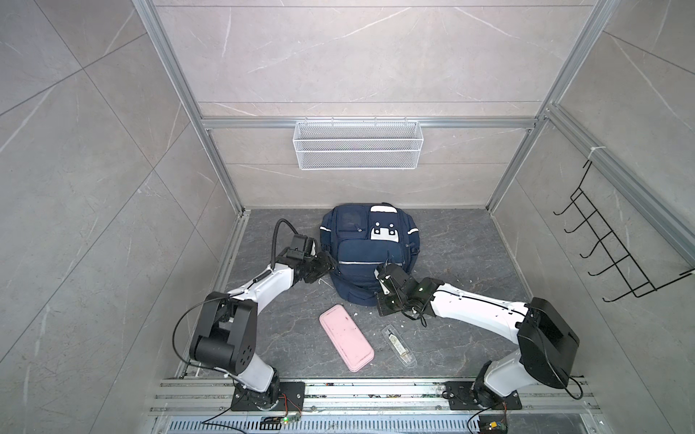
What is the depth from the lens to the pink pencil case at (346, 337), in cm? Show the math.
Physical size ≈ 8.8 cm
Opposite edges: (334, 345), (358, 329)
Size in the image = √((358 - 334)² + (345 - 329)²) = 29 px
Focal length ≈ 260 px
Depth = focal length · physical size / size in the image = 260 · 8.8 / 29 = 78.9 cm
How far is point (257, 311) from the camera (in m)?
0.48
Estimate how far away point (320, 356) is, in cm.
82.3
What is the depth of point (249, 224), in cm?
117.7
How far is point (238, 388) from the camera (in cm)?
75.9
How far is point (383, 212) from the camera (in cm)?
112.2
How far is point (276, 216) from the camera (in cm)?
121.1
